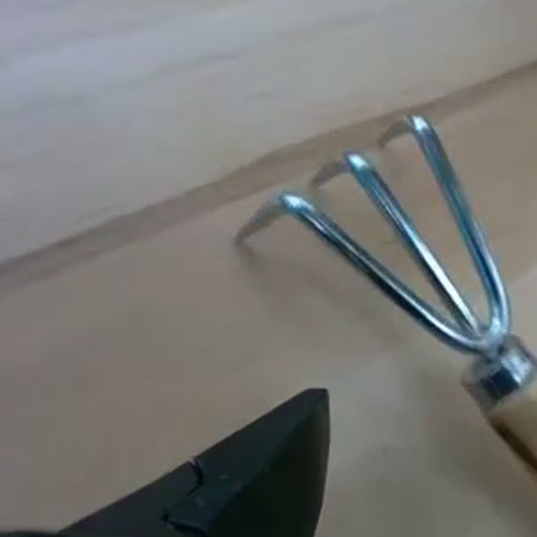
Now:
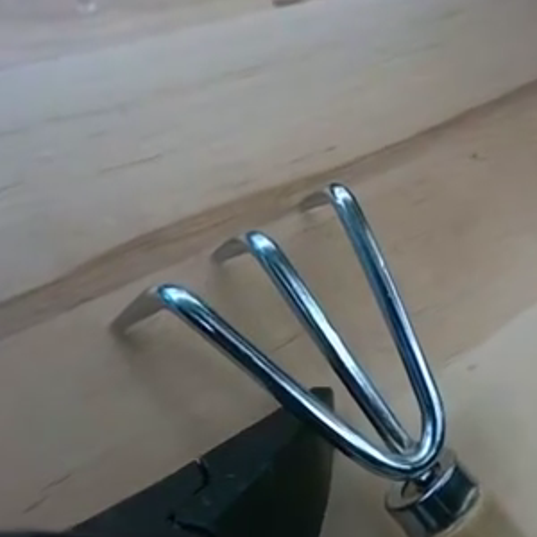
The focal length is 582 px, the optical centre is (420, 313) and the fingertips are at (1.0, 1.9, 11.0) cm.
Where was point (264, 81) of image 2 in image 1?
[371, 35]
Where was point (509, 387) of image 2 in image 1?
out of view
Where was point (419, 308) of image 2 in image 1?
[495, 229]
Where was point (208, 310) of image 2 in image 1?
[322, 215]
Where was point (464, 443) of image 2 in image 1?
[530, 336]
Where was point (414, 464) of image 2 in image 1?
[485, 346]
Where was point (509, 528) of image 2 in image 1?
out of view
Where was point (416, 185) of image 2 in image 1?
[494, 120]
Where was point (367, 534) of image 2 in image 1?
[448, 406]
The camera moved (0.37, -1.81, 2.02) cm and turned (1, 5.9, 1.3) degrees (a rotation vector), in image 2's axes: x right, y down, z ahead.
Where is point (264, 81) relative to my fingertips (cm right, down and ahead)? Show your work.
Same point in image 1: (371, 35)
Lens distortion: small
With the camera's turn undone = (371, 35) rotated by (-1, -5.9, -1.3) degrees = (304, 45)
Disparity in x = 304 - 264 = 40 px
Pixels from centre = 304 - 420 = -116 px
Depth = (focal length * move right - pixels from centre * move ahead) / disparity = (582 * 0.37 - (-116) * 2.02) / 40 = (215.34 - (-234.32)) / 40 = 449.66 / 40 = 11.2 cm
Right of the camera = (x - centre x) * depth / focal length = (264 - 420) * 11.2 / 582 = -3.0 cm
Down from the camera = (y - centre y) * depth / focal length = (81 - 313) * 11.2 / 582 = -4.5 cm
Offset = (right, down, depth) - fingertips = (-3.0, -4.5, 11.2) - (1.0, 1.9, 11.0) = (-4.0, -6.4, 0.2) cm
Between the fingers? no
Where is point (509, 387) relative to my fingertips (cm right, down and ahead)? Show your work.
Same point in image 1: out of view, so can't triangulate
Depth ~ 12.3 cm
Right of the camera = (x - centre x) * depth / focal length = (509 - 420) * 12.3 / 582 = 1.9 cm
Down from the camera = (y - centre y) * depth / focal length = (387 - 313) * 12.3 / 582 = 1.6 cm
Offset = (right, down, depth) - fingertips = (1.9, 1.6, 12.3) - (1.0, 1.9, 11.0) = (0.9, -0.3, 1.3) cm
Between the fingers? maybe
